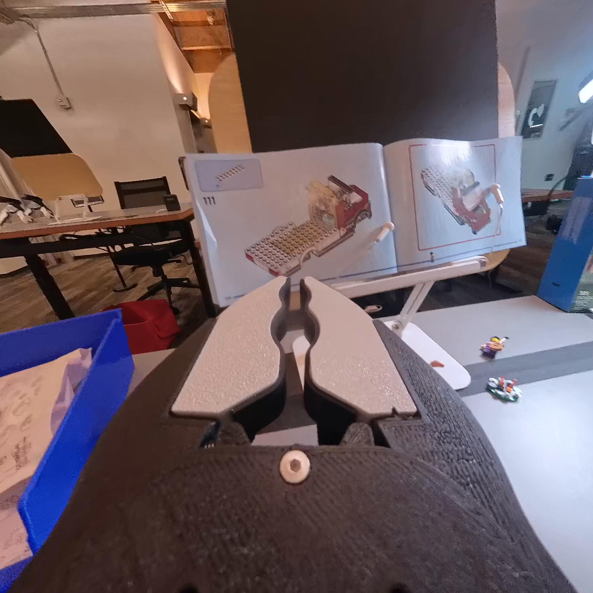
Roughly how much farther back than the spot at <353, 462> is the spot at <292, 372>? Report lengths in mm.
Answer: 324 millimeters
The spot at <327, 380> is how far from the camera? Report lengths in mm.
Answer: 72 millimeters
Give the depth of the spot at <564, 379> relative to the camera. Report lengths in mm.
Answer: 321 millimeters
